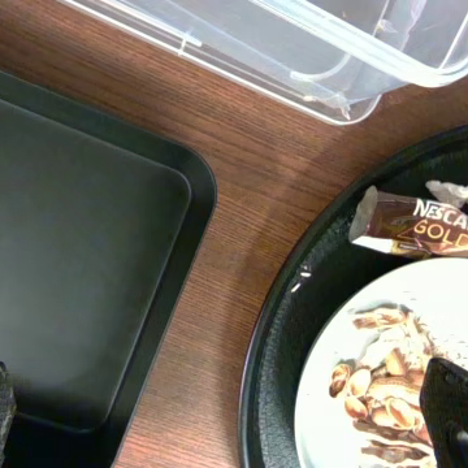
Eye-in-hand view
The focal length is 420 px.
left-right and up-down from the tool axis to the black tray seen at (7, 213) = Left: 12.0 cm and down: 2.2 cm.
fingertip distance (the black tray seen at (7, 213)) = 19.2 cm.
